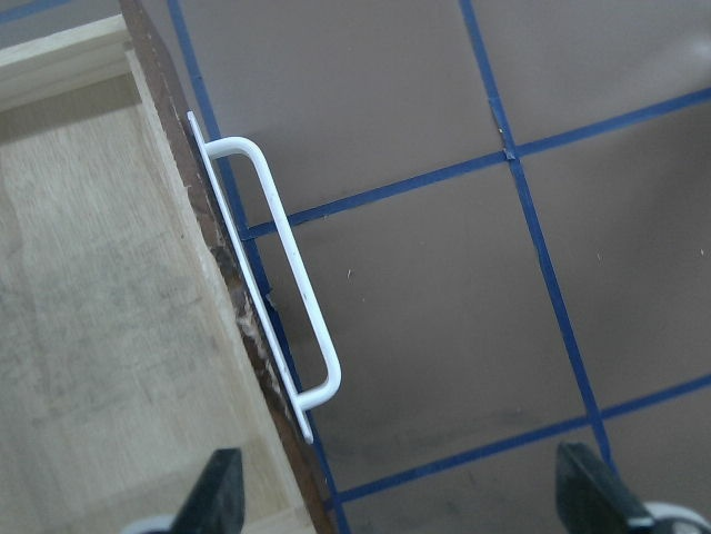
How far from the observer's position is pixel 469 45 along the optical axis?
17.29 inches

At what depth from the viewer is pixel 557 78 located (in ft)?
1.446

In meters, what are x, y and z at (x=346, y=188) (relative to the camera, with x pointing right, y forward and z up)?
(-0.014, 0.440, 0.064)

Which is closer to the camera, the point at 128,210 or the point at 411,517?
the point at 128,210

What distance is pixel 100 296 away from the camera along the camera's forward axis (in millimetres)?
339

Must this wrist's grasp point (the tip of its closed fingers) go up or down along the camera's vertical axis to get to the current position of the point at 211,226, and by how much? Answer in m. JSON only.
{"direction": "up", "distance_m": 0.079}

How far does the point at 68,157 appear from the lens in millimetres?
339

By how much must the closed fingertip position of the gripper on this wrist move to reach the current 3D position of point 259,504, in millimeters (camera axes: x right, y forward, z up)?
(-76, 165, -92)

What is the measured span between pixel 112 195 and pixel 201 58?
164mm

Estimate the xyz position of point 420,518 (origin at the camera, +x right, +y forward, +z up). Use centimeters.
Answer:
(5.1, 44.6, -22.2)

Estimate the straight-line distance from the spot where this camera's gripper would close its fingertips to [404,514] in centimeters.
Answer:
32.8

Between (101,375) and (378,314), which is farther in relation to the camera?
(378,314)

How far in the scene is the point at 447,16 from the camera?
0.438 metres

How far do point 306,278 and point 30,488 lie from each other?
23.5cm

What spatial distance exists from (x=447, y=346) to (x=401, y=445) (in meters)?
0.094

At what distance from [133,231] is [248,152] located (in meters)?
0.106

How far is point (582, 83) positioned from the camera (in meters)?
0.441

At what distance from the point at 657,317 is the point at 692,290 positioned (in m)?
0.039

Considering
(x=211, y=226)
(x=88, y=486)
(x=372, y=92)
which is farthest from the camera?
(x=372, y=92)

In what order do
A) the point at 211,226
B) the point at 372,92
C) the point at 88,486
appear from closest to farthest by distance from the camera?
1. the point at 211,226
2. the point at 88,486
3. the point at 372,92

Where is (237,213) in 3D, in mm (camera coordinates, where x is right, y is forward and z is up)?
(-107, 440, 43)

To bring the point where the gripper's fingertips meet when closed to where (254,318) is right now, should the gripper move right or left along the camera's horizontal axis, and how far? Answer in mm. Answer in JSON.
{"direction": "left", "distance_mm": 68}

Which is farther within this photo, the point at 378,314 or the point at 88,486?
the point at 378,314

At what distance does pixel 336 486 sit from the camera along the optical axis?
445mm

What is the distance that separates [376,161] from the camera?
440 millimetres

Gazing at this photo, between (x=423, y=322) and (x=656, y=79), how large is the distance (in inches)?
11.45

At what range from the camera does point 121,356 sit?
0.339 meters
